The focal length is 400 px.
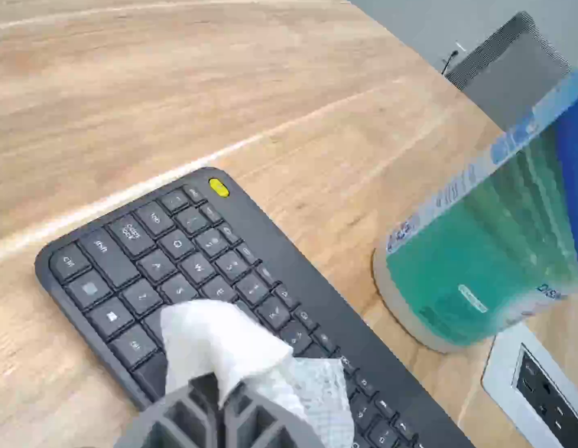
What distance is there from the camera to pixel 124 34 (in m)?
0.345

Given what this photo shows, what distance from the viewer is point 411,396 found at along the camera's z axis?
9.09 inches

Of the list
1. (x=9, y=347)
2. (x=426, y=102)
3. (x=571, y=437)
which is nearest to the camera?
(x=9, y=347)

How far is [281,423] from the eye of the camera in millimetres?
81

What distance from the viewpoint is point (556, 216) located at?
0.688 ft

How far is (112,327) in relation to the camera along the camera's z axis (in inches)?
6.62

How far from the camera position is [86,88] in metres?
0.278

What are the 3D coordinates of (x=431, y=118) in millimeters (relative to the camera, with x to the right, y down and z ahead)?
(203, -150, 590)

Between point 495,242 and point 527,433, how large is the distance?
18.6 cm

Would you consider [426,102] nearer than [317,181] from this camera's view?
No

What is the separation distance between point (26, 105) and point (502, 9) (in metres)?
2.469

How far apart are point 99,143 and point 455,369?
1.005ft

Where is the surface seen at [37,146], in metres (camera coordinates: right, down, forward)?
(-0.154, -0.052, 0.225)

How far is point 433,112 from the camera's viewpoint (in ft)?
2.005

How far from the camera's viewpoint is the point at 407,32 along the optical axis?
93.11 inches

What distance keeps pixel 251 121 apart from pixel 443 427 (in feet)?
0.911

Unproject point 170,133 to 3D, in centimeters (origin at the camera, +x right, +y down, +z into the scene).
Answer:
(-8.7, -7.1, 29.4)

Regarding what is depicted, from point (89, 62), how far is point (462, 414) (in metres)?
0.389

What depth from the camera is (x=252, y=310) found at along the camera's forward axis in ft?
0.695

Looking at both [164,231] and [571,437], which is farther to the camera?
[571,437]

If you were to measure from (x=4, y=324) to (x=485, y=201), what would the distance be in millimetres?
266

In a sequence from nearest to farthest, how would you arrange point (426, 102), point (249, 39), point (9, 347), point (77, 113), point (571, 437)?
point (9, 347), point (77, 113), point (571, 437), point (249, 39), point (426, 102)

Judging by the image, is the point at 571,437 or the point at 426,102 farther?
the point at 426,102
